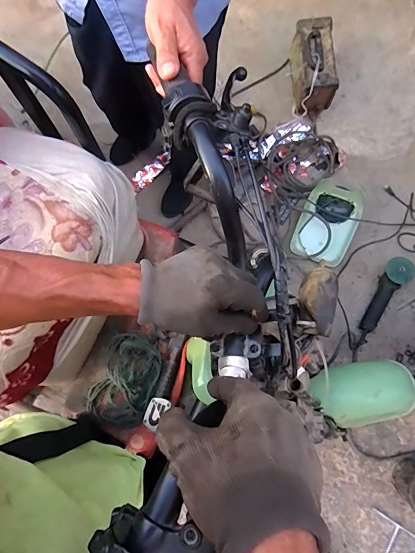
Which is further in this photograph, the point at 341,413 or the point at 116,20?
the point at 341,413

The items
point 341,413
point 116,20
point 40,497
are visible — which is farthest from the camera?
point 341,413

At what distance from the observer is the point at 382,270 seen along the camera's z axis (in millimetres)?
1432

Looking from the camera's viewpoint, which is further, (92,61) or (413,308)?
(413,308)

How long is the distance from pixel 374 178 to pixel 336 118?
1.049 feet

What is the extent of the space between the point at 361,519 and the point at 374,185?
123.5 cm

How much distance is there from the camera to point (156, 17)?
0.41 metres

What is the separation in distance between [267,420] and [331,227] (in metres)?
1.30

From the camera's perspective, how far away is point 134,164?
1629 millimetres

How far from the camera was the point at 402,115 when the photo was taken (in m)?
1.57

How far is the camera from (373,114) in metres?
1.57

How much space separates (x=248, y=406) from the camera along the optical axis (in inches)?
9.81

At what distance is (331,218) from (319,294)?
992mm

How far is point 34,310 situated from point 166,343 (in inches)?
26.89

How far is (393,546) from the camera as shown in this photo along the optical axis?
3.816 ft

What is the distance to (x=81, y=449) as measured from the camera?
1.701 feet

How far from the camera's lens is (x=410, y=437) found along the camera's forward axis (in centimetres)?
125.6

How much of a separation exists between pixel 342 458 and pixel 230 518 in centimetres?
122.9

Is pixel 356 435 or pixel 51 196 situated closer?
pixel 51 196

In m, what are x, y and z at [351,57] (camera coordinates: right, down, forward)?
(0.625, -0.954, 1.584)

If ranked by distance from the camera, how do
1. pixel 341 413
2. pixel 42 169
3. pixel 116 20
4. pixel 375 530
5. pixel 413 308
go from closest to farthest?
pixel 116 20 < pixel 42 169 < pixel 341 413 < pixel 375 530 < pixel 413 308

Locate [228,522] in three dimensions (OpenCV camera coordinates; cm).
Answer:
(1.1, 13.3, 19.7)

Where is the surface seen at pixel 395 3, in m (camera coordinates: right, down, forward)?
(0.832, -1.206, 1.612)
